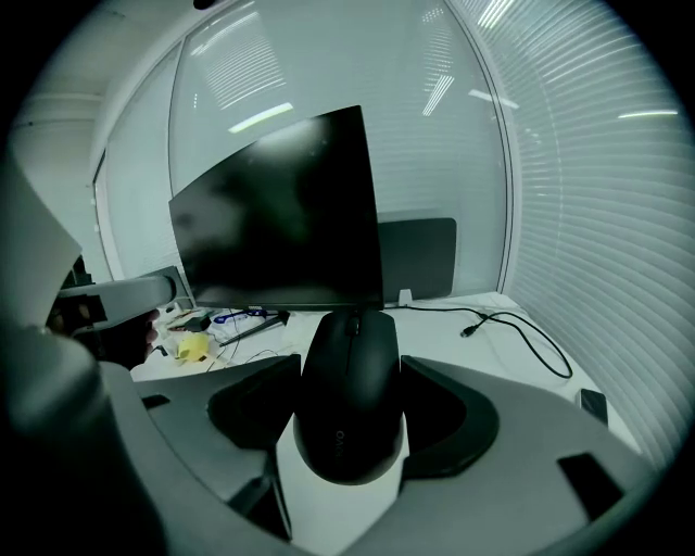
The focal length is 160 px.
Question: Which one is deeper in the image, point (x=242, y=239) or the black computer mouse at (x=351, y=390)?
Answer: Point (x=242, y=239), by depth.

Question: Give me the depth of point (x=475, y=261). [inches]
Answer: It's 18.1 inches away.

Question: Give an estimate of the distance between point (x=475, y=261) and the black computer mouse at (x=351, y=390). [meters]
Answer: roughly 0.572 meters

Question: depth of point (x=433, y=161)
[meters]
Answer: Around 0.378 meters.

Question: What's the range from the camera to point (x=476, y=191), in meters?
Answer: It's 0.387 meters away.

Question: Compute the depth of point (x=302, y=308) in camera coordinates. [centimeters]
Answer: It's roughly 34.6 centimeters from the lens.

